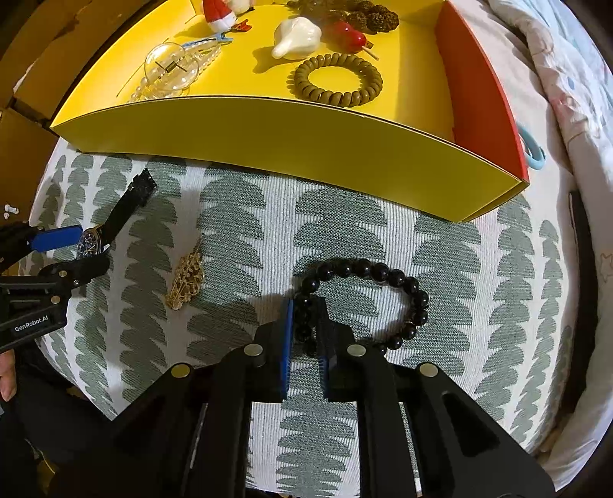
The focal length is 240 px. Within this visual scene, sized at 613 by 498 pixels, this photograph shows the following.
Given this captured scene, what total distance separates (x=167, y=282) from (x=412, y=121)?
18.9 centimetres

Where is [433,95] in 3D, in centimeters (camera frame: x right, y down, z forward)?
(9.6, -11.0, 12.8)

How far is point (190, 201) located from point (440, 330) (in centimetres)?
17.1

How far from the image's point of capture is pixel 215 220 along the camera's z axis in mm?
135

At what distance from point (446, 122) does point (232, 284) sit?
0.575 ft

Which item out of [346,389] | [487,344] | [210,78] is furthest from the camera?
[210,78]

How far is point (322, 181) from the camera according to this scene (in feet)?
0.406

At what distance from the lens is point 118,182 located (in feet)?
0.478

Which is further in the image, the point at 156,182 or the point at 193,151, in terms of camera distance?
the point at 156,182

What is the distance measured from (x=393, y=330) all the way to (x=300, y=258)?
6.5cm

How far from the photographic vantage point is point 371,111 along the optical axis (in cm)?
12.6

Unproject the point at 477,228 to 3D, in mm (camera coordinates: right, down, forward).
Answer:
(104, -11, 114)

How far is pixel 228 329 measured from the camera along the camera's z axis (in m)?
0.127

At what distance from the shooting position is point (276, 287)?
0.126 meters

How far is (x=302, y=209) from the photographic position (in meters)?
0.126

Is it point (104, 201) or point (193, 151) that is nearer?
point (193, 151)

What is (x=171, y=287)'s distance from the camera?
13.2 centimetres
